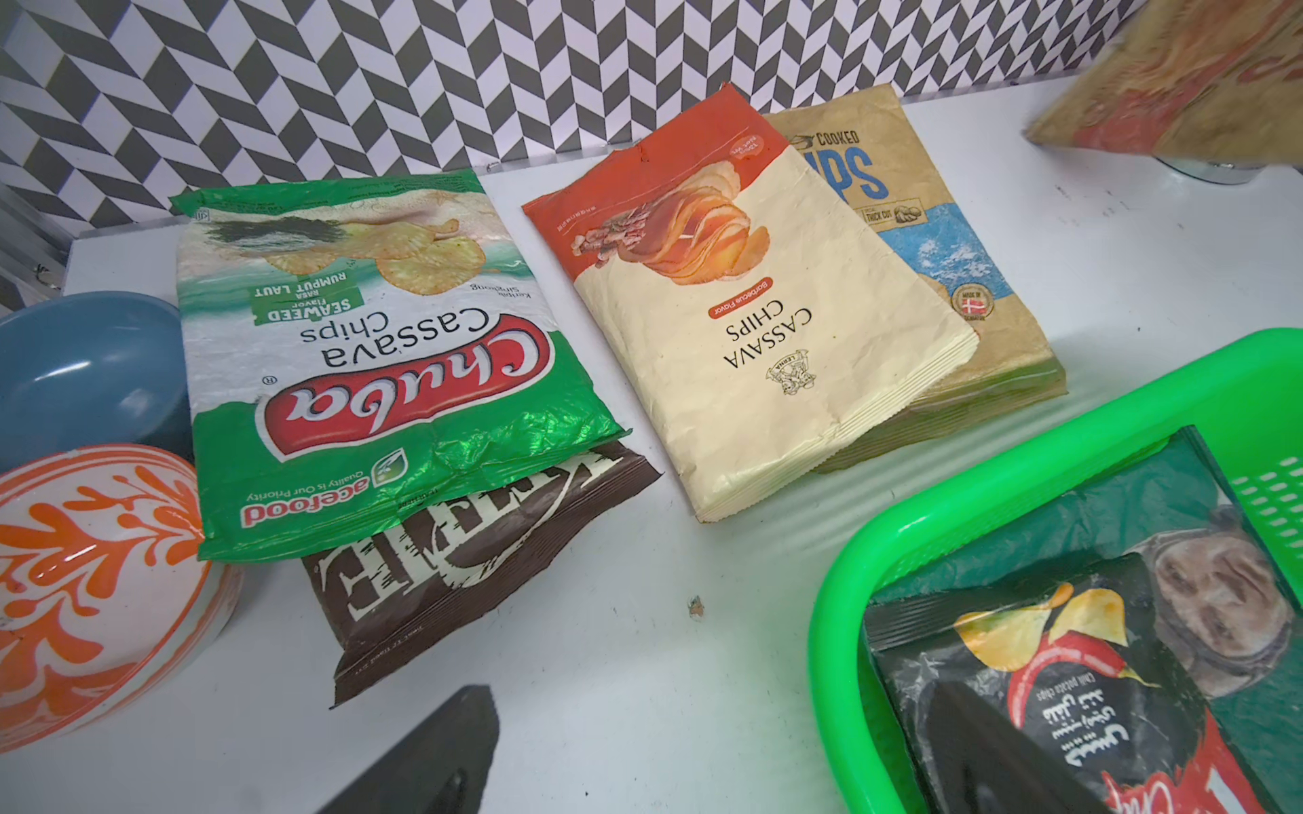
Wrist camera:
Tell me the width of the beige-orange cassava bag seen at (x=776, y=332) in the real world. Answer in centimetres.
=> 18.9 cm
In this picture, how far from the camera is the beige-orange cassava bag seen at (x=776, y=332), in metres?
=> 0.302 m
